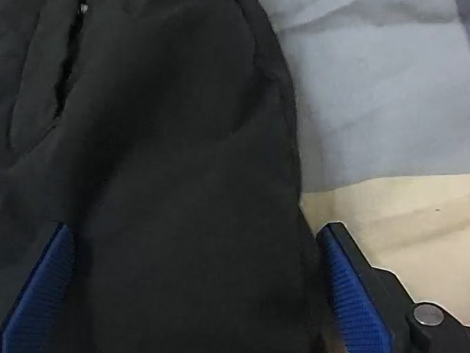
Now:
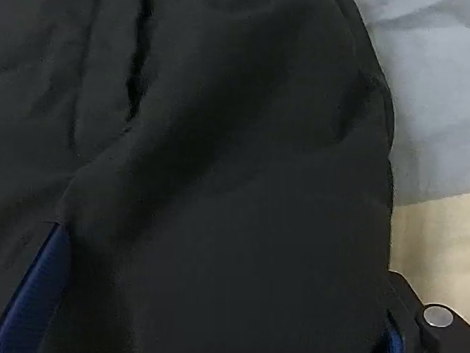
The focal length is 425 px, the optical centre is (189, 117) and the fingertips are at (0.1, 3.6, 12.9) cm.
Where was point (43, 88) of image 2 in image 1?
out of view
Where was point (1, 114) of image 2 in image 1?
out of view
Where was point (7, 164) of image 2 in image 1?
out of view
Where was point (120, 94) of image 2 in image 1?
[49, 97]
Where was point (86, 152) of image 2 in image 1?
[20, 151]
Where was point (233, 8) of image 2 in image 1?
[143, 15]
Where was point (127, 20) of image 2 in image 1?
[61, 31]
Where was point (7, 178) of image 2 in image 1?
out of view
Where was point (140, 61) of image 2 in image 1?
[68, 67]
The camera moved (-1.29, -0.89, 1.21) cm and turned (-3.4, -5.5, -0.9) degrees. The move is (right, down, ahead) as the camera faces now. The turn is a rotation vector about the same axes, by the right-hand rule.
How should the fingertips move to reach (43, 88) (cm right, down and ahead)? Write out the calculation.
Same point in image 1: out of view, so can't triangulate
Depth by eye ≈ 15.6 cm
Right of the camera ≈ -5.6 cm
Down from the camera ≈ -1.1 cm
From the fingertips = (right, down, depth) − fingertips = (-5.6, -1.1, 15.6) − (0.1, 3.6, 12.9) = (-5.7, -4.7, 2.7) cm
Between the fingers? no
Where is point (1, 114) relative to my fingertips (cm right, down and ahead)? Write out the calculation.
Same point in image 1: out of view, so can't triangulate
Depth by eye ≈ 16.2 cm
Right of the camera ≈ -7.7 cm
Down from the camera ≈ -0.1 cm
From the fingertips = (right, down, depth) − fingertips = (-7.7, -0.1, 16.2) − (0.1, 3.6, 12.9) = (-7.8, -3.7, 3.3) cm
Between the fingers? no
